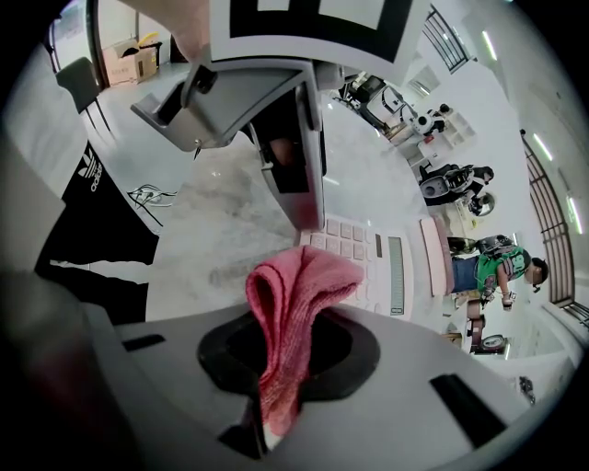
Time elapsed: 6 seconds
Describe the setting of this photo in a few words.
A bright indoor workspace
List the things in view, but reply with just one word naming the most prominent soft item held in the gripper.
Cloth
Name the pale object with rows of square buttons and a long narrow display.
A large calculator
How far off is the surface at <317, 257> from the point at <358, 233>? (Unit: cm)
I'd say 8.4 centimeters.
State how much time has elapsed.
6 seconds have elapsed.
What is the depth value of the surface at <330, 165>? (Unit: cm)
Roughly 20.9 centimeters from the viewpoint.
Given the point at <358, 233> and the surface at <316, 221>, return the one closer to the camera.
It's the surface at <316, 221>.
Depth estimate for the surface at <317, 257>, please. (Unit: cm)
About 10.0 centimeters.
